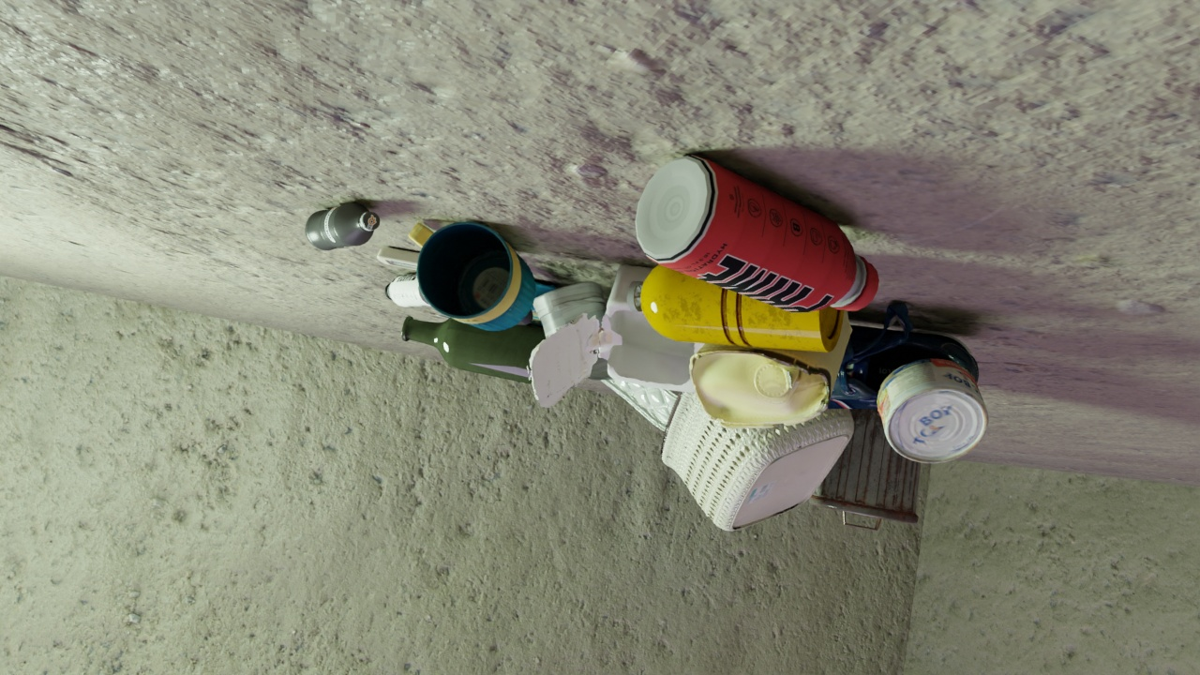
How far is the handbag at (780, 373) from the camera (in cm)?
72.4
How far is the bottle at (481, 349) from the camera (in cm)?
103.5
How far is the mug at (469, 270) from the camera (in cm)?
76.5
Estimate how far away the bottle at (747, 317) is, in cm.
66.9
